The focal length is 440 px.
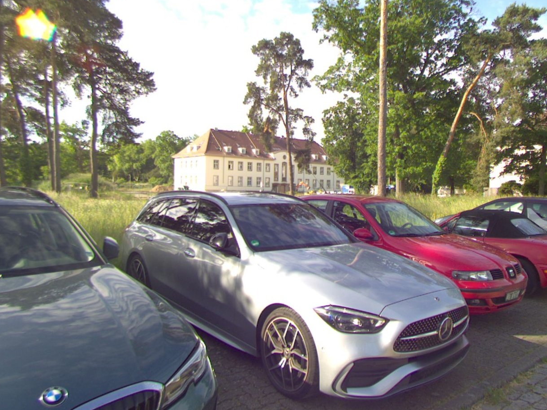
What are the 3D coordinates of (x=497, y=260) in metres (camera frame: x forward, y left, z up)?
(5.08, -2.62, -0.62)

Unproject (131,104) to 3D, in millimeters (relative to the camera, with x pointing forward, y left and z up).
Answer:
(47778, 14935, 10311)

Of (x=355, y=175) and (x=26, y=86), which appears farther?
(x=355, y=175)

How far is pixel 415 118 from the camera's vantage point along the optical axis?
46.8 m

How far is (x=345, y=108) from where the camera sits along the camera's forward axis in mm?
75238

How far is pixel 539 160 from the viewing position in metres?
50.4

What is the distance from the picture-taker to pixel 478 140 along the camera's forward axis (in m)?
44.5

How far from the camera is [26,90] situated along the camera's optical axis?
158ft

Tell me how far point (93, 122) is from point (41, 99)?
5.65 m

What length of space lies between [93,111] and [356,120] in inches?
1763

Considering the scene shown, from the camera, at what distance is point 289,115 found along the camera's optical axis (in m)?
60.0

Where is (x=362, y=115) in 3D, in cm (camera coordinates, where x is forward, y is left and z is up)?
(7207, -1462, 1410)

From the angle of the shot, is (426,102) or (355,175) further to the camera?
(355,175)

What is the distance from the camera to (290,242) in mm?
4186

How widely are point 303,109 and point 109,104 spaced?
24411mm

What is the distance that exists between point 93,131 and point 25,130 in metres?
10.7

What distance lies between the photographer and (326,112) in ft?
250

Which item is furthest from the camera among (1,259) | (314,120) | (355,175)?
(355,175)

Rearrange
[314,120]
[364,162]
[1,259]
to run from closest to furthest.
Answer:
1. [1,259]
2. [314,120]
3. [364,162]

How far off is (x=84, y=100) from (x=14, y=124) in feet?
44.0

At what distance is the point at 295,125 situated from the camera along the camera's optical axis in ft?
198

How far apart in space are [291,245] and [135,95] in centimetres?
4731

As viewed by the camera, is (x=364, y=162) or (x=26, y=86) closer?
(x=26, y=86)
